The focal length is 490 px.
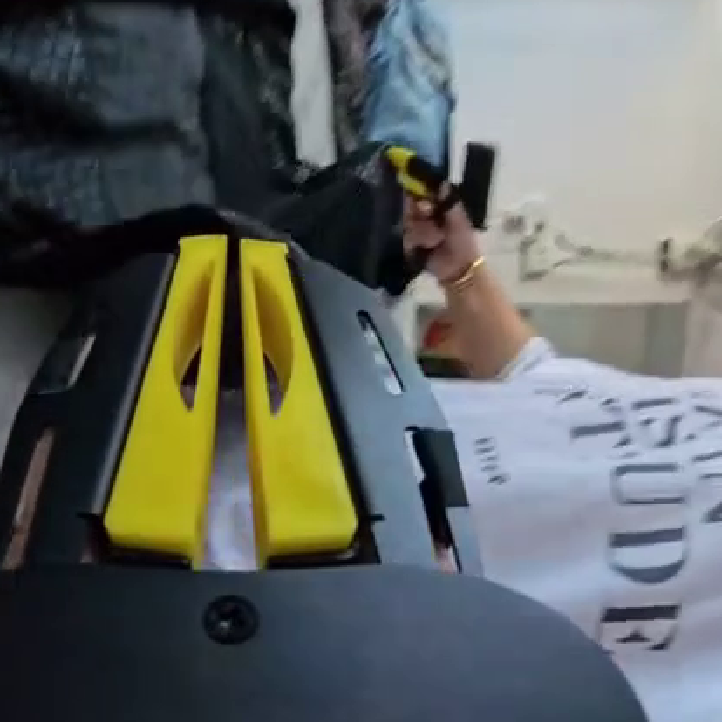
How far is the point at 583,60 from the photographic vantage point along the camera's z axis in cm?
199.3

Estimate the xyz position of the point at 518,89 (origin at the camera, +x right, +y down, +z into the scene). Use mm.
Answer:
(824, -1237, 2094)

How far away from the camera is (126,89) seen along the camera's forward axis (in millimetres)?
264

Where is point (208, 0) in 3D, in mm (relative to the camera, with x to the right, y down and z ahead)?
(-126, -321, 343)

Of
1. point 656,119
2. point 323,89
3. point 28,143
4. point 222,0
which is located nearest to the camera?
point 28,143

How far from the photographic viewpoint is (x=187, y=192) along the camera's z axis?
0.363m

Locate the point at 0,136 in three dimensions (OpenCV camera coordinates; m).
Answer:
(-0.170, -0.101, 0.172)

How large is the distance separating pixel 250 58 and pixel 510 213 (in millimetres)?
2089

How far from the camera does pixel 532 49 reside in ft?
6.580

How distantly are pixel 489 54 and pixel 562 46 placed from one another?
14.80 inches

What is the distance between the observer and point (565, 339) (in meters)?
2.568

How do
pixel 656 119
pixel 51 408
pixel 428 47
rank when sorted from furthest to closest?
pixel 656 119 > pixel 428 47 > pixel 51 408

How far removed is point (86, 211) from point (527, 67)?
242.4 cm

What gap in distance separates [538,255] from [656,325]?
0.792 metres

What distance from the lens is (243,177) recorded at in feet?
1.550

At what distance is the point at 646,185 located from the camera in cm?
219.0

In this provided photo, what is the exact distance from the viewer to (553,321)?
2.542 m

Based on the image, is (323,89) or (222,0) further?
(323,89)

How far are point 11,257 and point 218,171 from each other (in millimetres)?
263

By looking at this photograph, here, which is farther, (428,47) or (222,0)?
(428,47)

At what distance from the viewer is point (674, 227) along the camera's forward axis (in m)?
2.246

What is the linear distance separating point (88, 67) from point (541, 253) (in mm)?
2459

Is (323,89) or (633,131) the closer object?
(323,89)
